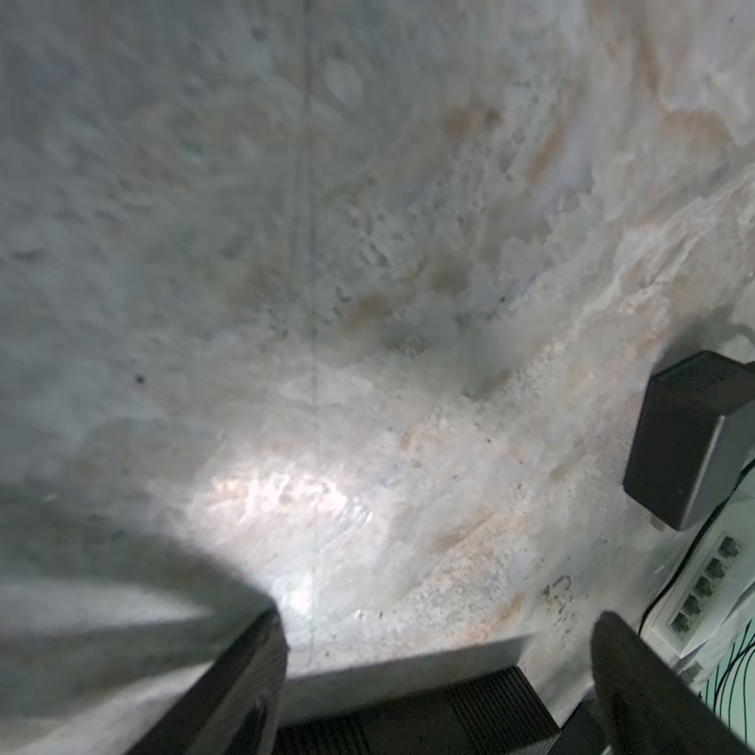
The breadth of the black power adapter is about 3.8 cm.
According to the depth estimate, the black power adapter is 12.9 cm from the camera.
